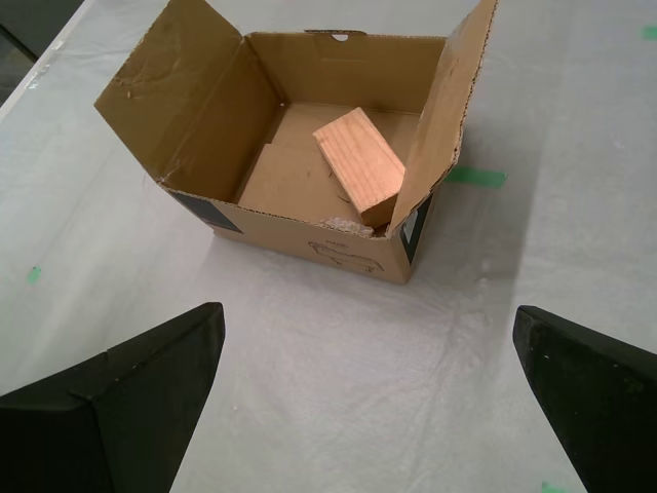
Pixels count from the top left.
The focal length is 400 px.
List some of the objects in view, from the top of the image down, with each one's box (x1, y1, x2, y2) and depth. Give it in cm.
- open cardboard box: [95, 0, 497, 282], 43.3 cm
- wooden block: [313, 108, 404, 228], 38.9 cm

